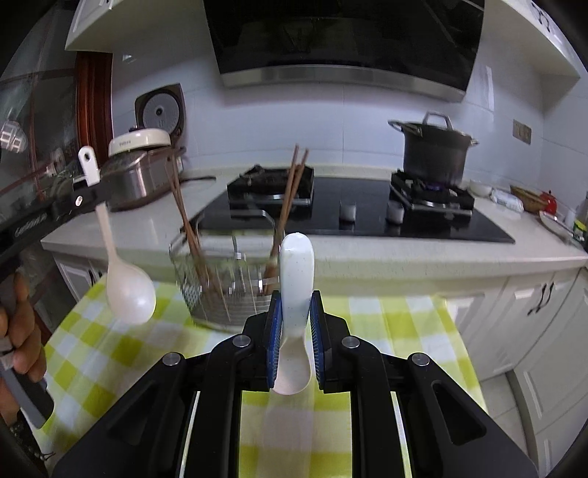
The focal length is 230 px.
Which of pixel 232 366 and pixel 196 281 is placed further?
pixel 196 281

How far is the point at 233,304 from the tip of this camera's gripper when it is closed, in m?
0.20

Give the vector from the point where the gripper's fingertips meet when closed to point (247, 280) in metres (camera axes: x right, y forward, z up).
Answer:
(-0.060, 0.145, -0.010)

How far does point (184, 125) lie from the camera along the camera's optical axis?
0.76 m

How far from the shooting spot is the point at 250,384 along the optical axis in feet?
0.22

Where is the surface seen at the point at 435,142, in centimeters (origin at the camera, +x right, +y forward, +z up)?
(34.6, 44.1, 24.9)

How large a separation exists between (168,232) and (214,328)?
241mm

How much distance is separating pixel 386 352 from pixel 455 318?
27.5 cm

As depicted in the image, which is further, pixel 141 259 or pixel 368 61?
pixel 368 61

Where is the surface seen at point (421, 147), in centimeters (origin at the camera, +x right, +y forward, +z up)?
(32.3, 47.8, 24.4)

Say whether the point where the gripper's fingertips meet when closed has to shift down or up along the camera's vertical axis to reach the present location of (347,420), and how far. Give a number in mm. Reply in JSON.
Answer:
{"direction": "down", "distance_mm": 177}

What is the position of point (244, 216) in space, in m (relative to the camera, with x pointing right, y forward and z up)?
(-0.111, 0.489, 0.059)

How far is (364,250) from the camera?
1.182ft

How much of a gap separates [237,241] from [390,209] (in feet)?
0.99

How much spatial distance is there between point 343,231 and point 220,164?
0.70 metres

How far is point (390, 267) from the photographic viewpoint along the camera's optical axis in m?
0.34

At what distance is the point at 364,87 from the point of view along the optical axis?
2.238 ft

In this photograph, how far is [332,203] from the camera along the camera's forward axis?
0.54 metres

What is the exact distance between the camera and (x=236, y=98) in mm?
744

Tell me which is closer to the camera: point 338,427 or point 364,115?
point 338,427

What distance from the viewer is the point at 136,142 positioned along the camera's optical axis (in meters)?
0.54

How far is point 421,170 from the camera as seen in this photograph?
50.5 centimetres

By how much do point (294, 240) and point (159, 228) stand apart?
18.86 inches

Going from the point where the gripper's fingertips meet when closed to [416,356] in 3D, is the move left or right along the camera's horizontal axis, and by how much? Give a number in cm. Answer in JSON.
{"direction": "right", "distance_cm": 4.4}

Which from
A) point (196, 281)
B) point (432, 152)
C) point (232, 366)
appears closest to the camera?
point (232, 366)

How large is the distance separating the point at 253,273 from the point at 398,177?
22.38 inches

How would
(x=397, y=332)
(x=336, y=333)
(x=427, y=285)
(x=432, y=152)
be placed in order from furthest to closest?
(x=432, y=152)
(x=427, y=285)
(x=397, y=332)
(x=336, y=333)
